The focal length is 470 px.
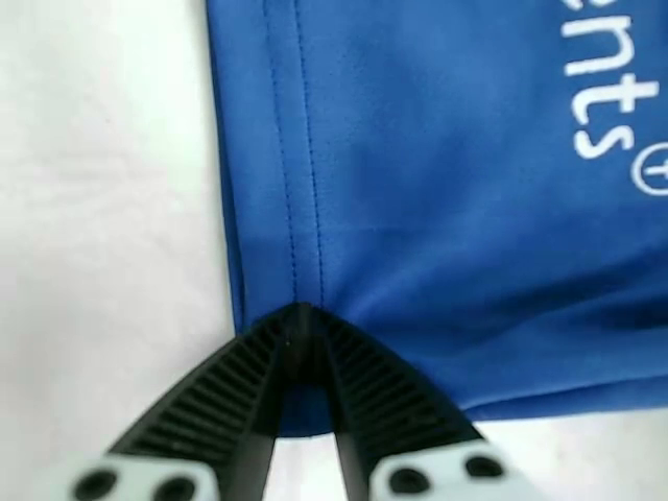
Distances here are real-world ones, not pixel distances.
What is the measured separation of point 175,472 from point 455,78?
99mm

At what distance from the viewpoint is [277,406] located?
107 mm

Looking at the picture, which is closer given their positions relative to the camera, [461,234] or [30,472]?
[461,234]

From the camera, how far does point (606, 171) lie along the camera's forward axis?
11.2cm

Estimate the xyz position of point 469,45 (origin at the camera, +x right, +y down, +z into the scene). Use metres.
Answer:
(0.031, -0.048, 0.110)

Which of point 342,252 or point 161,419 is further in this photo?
point 342,252

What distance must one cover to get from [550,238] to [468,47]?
4.9 cm

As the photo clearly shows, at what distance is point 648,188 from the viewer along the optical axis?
11.2cm

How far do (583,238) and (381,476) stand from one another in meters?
0.078

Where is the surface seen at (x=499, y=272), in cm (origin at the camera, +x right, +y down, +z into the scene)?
(4.1, 0.5, 11.7)

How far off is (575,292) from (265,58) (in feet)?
0.308

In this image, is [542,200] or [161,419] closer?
[161,419]

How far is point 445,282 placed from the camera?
11.8 centimetres

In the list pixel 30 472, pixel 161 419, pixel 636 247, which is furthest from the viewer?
pixel 30 472

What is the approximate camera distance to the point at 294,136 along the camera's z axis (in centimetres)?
11.6

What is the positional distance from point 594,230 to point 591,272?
0.41 inches

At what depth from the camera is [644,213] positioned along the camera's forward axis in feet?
0.368

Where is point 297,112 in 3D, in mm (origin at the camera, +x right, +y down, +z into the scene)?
(-9, -34, 115)

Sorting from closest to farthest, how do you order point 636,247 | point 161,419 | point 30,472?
point 161,419, point 636,247, point 30,472

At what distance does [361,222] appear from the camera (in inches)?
4.63

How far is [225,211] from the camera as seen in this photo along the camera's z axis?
0.397ft

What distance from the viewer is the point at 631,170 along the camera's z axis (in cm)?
11.1

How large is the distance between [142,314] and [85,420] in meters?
0.038
